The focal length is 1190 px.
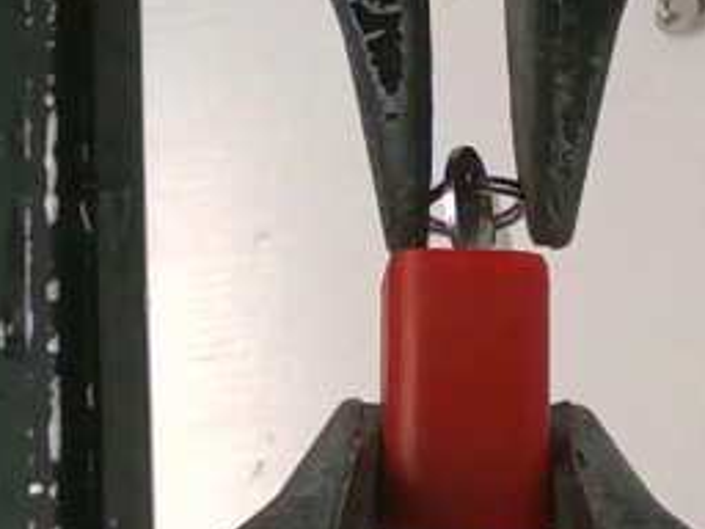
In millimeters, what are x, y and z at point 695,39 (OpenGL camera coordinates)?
(113, 74, -382)

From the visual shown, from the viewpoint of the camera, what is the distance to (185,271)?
1.312 ft

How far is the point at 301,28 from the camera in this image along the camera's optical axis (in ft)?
1.358

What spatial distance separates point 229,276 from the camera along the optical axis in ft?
1.299

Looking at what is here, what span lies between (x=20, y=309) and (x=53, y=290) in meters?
0.013

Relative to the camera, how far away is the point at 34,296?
40.6 cm

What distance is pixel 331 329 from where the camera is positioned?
0.383m

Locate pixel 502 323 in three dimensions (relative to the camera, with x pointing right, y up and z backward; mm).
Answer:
(16, -6, -122)

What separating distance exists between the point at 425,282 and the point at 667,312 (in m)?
0.253

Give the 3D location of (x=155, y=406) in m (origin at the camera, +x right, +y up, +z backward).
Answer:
(-0.062, -0.046, -0.391)

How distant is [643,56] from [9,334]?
0.747 ft

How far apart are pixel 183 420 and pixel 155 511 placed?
3.0 centimetres

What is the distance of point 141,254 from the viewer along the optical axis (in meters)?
0.408

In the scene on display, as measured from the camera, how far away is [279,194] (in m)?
0.399

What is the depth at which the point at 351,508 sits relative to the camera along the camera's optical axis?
0.348 feet

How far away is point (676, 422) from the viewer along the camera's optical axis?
35.1 centimetres

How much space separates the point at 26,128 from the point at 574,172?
1.050ft

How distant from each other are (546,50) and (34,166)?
322mm
